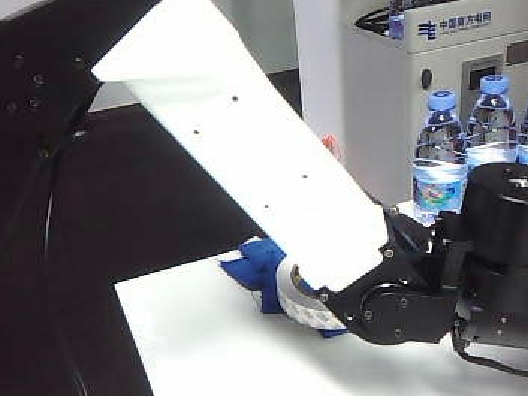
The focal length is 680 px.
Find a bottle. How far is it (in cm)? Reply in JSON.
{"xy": [440, 169], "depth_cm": 84.9}
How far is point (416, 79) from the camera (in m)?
1.987
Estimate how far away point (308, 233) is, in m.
0.438
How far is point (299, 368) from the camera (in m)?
0.653
